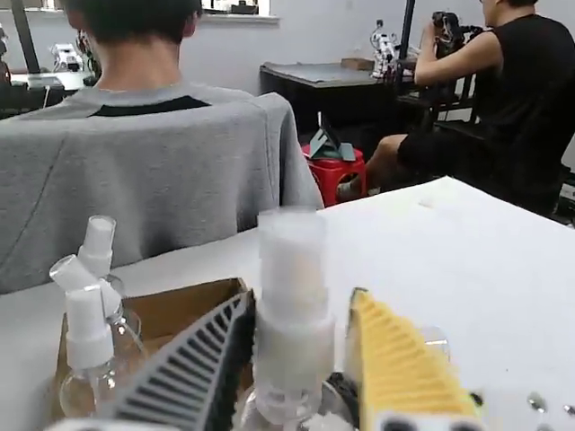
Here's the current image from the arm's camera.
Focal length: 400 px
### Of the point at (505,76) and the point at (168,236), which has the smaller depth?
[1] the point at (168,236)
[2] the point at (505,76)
[1]

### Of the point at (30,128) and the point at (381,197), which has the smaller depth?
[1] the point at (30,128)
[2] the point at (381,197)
[1]

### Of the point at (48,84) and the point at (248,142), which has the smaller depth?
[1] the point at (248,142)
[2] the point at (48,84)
[1]

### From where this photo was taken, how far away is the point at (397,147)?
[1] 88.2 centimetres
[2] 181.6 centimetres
[2]

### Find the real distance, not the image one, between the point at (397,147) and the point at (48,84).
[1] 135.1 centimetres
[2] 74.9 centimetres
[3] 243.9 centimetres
[1]

